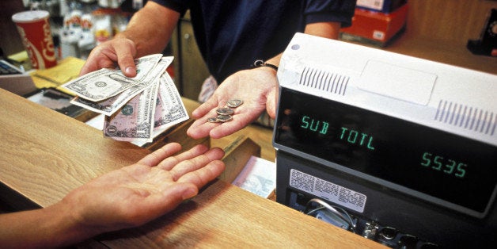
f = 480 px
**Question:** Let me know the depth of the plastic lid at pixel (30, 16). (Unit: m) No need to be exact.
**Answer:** 1.14 m

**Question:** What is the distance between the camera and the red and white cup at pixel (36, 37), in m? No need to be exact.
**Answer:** 1.16 m

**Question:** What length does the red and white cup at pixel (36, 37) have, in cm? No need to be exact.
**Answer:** 15 cm

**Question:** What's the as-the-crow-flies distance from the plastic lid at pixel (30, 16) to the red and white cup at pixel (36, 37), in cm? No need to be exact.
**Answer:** 5 cm

